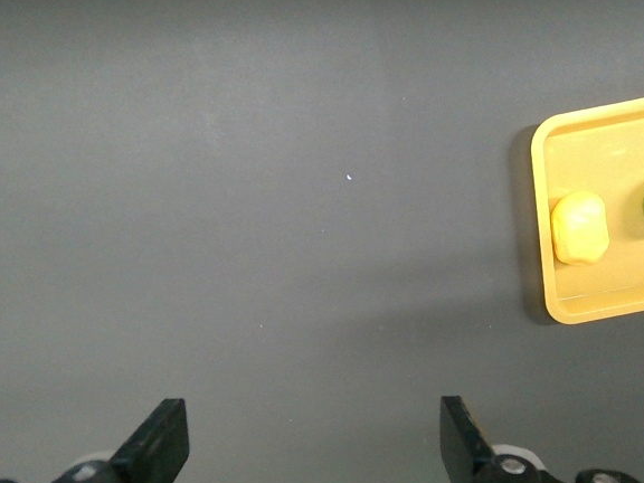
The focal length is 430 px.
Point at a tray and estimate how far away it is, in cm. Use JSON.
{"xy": [608, 151], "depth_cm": 53.5}
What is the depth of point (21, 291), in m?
0.558
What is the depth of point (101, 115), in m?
0.517
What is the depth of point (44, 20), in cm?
49.5
